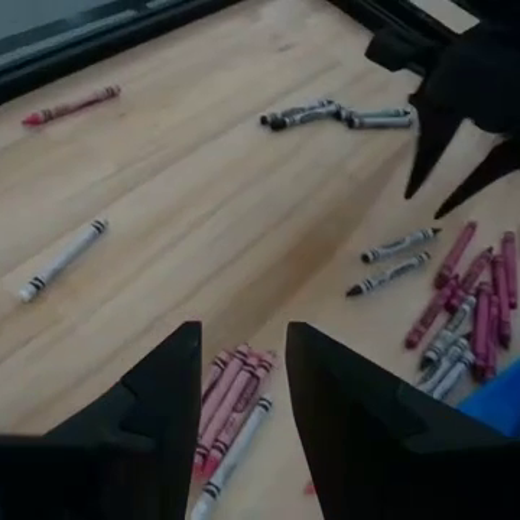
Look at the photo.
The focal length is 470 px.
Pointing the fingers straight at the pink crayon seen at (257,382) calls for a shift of 1 inch right and 5 inches down.
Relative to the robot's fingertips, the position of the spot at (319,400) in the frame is lower.
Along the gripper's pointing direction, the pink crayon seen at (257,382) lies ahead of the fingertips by 6 inches.
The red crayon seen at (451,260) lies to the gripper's right.
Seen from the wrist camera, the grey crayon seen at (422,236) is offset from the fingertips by 7 inches right.
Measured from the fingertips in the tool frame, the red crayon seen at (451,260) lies 8 inches right, 3 inches down and 11 inches forward.
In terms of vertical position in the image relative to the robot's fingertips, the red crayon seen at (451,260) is further up.
